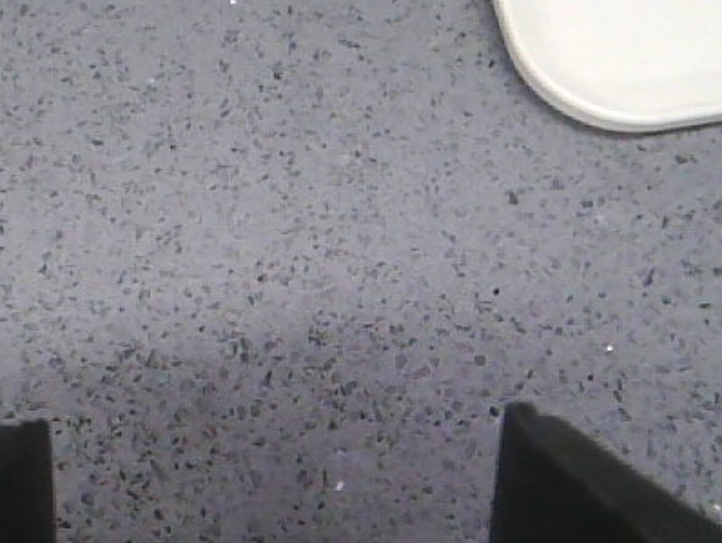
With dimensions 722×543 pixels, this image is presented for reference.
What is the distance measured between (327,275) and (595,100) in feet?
0.299

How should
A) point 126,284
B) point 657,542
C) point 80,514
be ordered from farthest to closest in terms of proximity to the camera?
point 126,284, point 80,514, point 657,542

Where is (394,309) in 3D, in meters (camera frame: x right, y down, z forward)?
(0.009, 0.010, 0.233)

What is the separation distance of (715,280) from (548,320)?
4.7 centimetres

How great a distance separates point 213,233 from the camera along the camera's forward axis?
0.768ft

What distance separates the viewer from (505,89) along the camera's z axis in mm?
262

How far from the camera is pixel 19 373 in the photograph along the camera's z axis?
8.45 inches

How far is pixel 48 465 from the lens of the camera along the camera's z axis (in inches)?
4.17

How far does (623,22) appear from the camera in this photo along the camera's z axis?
274 mm

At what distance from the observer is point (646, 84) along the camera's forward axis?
0.876 feet

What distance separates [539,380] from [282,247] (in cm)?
7.4

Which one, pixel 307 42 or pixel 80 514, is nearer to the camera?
pixel 80 514

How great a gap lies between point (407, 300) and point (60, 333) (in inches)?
3.53

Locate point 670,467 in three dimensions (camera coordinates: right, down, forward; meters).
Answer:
(0.075, 0.048, 0.228)

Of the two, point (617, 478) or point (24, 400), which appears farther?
point (24, 400)

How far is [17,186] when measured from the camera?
0.761 feet

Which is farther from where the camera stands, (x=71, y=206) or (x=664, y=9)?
(x=664, y=9)

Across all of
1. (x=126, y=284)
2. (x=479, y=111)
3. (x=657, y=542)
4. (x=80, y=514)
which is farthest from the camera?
(x=479, y=111)

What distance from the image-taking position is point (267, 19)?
0.261m

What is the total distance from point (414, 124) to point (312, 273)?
0.054 m

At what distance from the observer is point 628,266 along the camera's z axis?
9.70 inches

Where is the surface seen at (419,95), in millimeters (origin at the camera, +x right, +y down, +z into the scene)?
(17, -50, 258)

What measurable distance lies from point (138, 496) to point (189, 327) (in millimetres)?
43
